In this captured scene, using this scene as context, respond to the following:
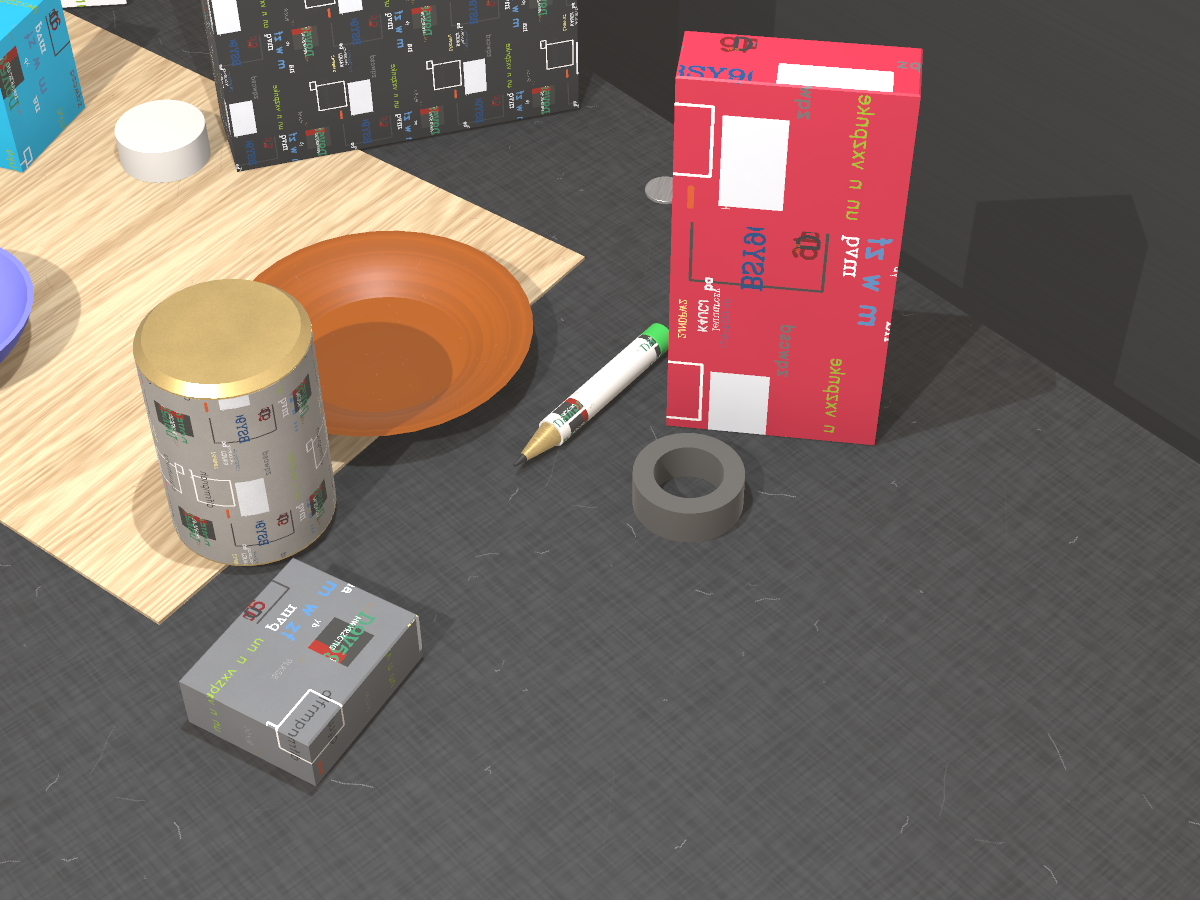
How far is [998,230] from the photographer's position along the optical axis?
129.5 cm

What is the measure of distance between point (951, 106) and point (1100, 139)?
0.119 m

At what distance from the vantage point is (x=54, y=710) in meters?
0.814

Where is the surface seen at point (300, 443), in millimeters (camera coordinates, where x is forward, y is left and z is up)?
(830, 127, 3)

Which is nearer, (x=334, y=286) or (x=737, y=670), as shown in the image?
(x=737, y=670)

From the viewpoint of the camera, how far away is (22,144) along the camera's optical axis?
3.487ft

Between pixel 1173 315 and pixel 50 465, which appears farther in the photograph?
pixel 1173 315

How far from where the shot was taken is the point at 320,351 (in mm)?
961

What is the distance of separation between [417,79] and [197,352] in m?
0.313

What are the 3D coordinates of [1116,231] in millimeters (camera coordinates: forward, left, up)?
(1213, -320, 135)

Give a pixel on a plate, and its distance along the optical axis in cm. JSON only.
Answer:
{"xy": [405, 327], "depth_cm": 97.3}

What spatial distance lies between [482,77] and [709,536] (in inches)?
13.13

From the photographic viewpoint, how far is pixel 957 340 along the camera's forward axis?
0.973 m

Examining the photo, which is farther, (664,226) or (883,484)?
(664,226)

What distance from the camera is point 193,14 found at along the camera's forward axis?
3.888ft

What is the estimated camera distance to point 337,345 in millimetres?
964

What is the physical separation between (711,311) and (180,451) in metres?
0.241

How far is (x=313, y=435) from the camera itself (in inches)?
32.99
